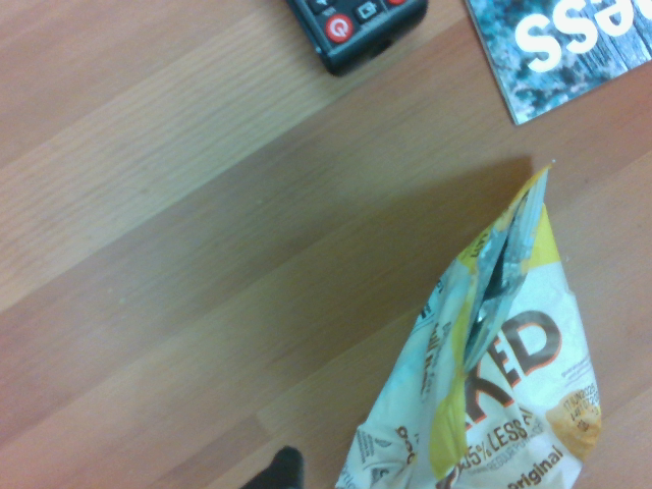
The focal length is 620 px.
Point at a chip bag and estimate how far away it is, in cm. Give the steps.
Position in the image: (487, 402)
Opposite edges: (418, 315), (600, 414)
Size in pixels = √((600 - 418)² + (414 - 315)²) = 207 px
Real size ≈ 7.7 cm
Depth = focal length × real size / size in pixels = 620 × 7.7 / 207 = 23.1 cm
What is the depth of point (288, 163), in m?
0.243
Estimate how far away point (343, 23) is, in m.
0.221
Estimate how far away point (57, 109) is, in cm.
23.1
